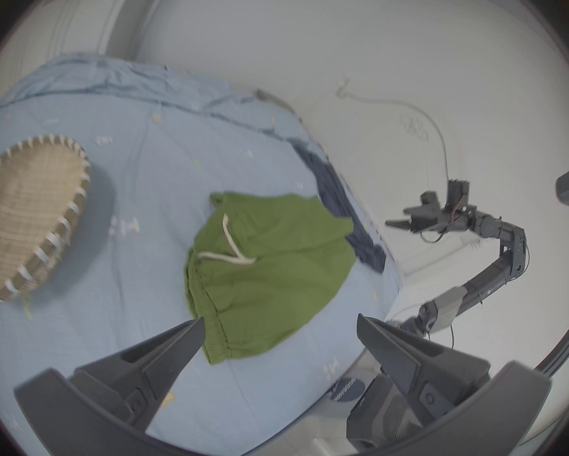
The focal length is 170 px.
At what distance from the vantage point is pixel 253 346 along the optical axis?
0.21 metres

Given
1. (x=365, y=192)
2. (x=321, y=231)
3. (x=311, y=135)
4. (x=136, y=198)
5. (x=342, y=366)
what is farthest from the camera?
(x=311, y=135)

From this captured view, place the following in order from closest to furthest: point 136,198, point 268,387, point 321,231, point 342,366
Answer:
point 268,387 < point 136,198 < point 342,366 < point 321,231

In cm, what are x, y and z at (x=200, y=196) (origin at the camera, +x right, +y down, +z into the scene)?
(-17.3, -6.6, 32.2)

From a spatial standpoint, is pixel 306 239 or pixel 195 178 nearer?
pixel 195 178

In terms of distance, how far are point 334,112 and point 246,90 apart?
86.6cm

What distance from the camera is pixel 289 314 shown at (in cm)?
26.3

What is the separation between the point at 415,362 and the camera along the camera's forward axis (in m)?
0.04

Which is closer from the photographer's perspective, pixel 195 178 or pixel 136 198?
pixel 136 198

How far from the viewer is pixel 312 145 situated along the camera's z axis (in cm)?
104.9

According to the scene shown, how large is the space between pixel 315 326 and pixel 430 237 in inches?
31.88

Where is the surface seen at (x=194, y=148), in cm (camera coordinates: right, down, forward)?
(-23.6, -21.3, 38.9)

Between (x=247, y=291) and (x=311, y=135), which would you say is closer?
(x=247, y=291)

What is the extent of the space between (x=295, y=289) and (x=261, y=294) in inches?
3.04

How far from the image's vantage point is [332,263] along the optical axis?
0.45 meters

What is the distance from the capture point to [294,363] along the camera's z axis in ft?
0.79

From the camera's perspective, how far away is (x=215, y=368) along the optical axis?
6.90 inches

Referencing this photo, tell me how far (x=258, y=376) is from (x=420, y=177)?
1.06 m

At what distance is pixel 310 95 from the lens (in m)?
1.36

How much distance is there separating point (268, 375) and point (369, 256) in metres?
0.54

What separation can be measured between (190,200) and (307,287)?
29.2 centimetres

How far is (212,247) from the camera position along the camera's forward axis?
233 mm

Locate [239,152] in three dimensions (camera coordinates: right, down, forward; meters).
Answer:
(-0.143, -0.240, 0.500)
